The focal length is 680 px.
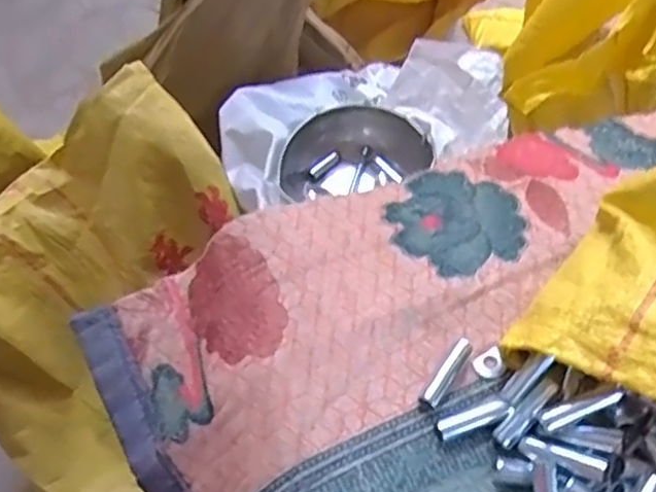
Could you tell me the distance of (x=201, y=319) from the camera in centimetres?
40.9

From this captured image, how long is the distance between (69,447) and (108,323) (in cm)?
37.7

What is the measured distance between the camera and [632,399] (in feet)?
1.152

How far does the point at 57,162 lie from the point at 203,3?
0.780ft

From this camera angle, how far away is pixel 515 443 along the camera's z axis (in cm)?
35.5

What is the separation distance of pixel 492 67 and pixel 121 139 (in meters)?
0.391

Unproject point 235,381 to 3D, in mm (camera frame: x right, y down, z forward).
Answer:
(-52, 75, 377)

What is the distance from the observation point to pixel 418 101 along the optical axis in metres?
0.697

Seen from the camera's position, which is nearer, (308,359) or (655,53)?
(308,359)

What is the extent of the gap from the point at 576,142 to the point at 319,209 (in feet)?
0.660

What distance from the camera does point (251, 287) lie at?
40.2cm

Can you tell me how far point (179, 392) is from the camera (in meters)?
0.399

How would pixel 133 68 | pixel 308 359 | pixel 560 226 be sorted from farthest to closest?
pixel 133 68 → pixel 560 226 → pixel 308 359

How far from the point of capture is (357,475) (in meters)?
0.346

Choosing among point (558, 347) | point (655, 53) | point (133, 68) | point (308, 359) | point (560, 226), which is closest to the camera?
point (558, 347)

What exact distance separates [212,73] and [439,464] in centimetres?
57.5

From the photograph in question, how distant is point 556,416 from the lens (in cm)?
35.0

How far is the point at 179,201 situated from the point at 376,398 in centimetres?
36.6

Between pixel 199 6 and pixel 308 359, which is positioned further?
pixel 199 6

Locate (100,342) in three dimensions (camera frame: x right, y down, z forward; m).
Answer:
(-0.137, 0.058, 0.407)

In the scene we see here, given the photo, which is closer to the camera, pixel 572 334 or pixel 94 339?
pixel 572 334

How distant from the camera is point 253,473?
359 mm

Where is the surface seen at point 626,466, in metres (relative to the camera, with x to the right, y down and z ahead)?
(0.146, 0.108, 0.337)
